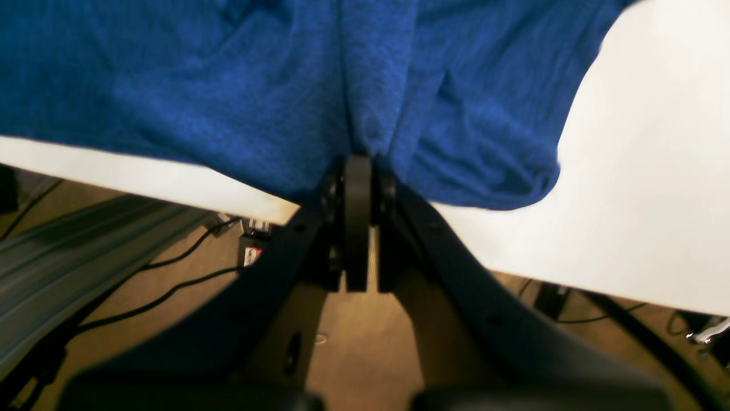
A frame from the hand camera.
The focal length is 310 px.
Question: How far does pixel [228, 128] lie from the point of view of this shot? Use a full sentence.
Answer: Pixel [228, 128] has a depth from the camera of 17 cm.

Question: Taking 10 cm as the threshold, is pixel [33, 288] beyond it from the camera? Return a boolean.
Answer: True

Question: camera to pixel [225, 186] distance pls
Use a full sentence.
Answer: The depth at pixel [225, 186] is 21 cm.

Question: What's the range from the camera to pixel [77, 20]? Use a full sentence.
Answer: The picture puts pixel [77, 20] at a depth of 17 cm.

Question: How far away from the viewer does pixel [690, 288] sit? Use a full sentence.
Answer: The picture puts pixel [690, 288] at a depth of 24 cm.

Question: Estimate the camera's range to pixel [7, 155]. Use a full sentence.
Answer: The camera is separated from pixel [7, 155] by 20 cm.

